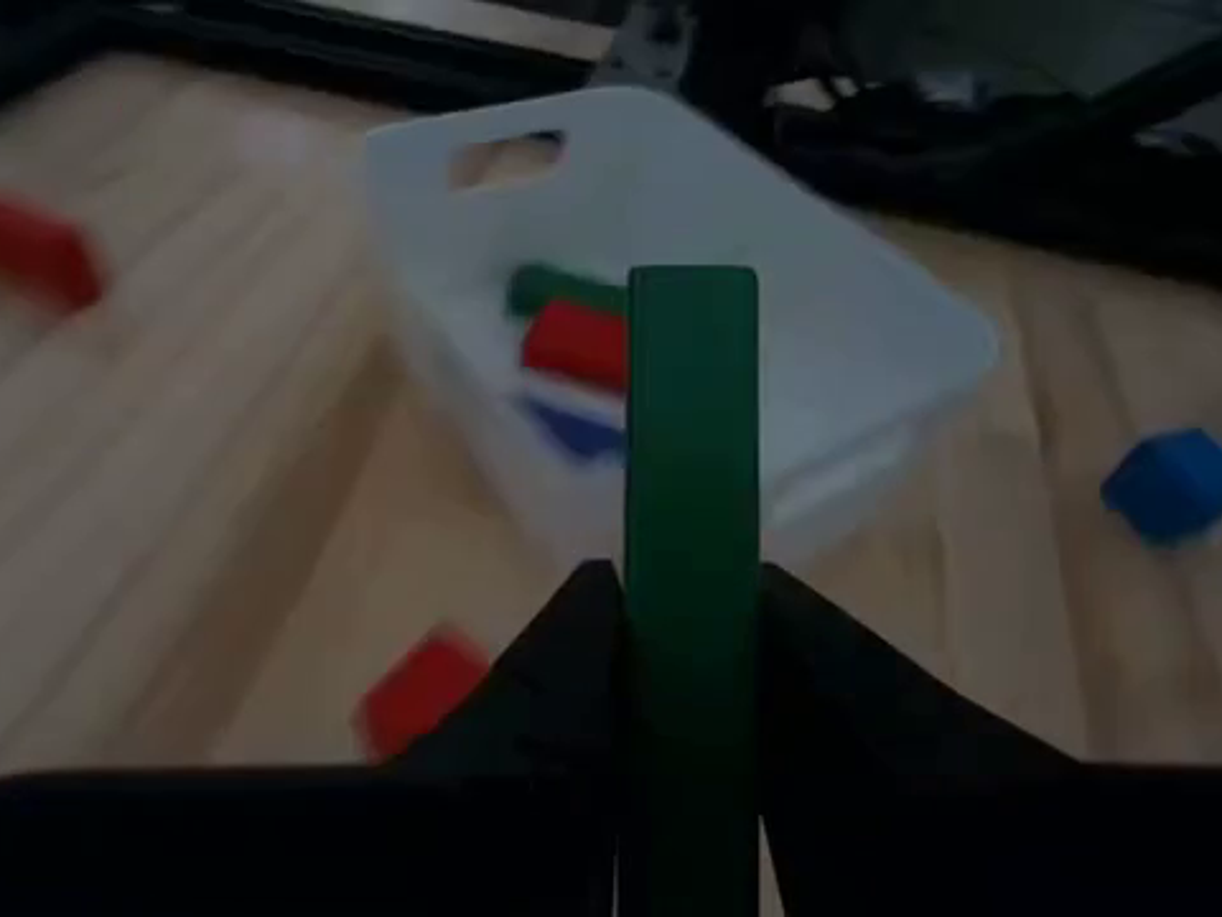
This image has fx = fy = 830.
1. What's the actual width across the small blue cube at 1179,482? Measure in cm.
4.0 cm
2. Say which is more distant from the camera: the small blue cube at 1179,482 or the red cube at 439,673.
The small blue cube
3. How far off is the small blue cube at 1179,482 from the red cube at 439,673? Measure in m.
0.270 m
